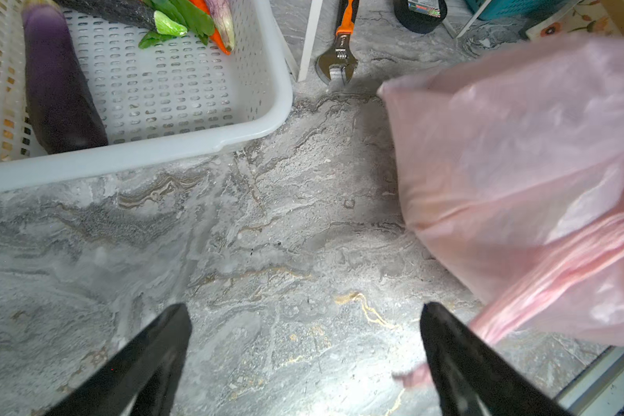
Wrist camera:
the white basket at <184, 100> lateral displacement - 0.136 m left
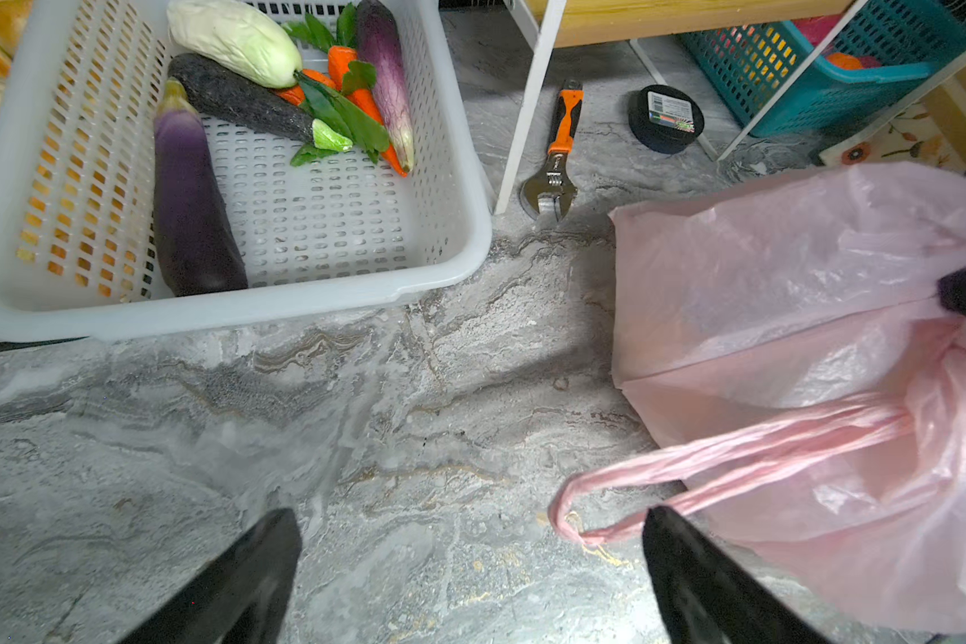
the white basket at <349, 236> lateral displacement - 0.103 m left
